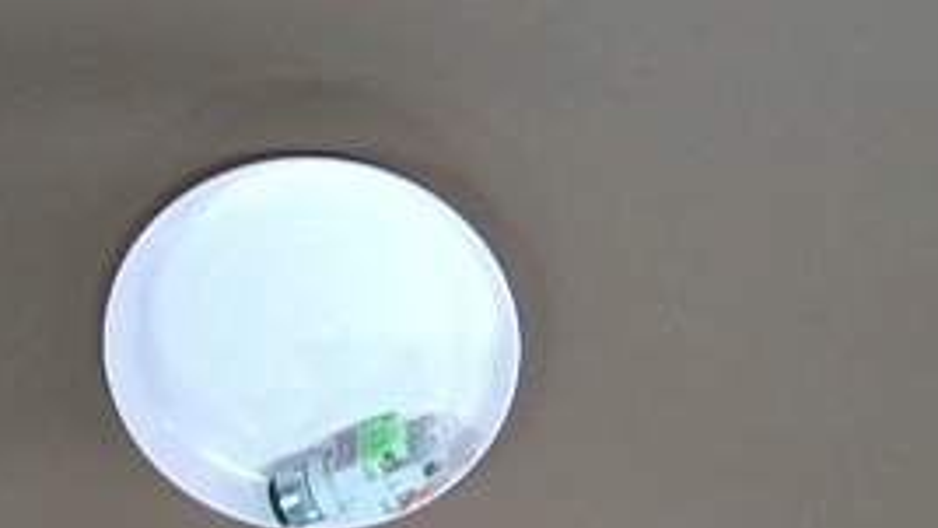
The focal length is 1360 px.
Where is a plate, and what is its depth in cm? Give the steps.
Location: (302, 302)
Edge pixels: (103, 342), (519, 342)
Apparent span = 519 − 103 = 416 px
Real span ≈ 18.5 cm
Distance = focal length × real span / apparent span = 1360 × 18.5 / 416 = 60.5 cm
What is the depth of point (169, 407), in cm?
61.8
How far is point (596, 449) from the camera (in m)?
0.634
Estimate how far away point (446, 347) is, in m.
0.612
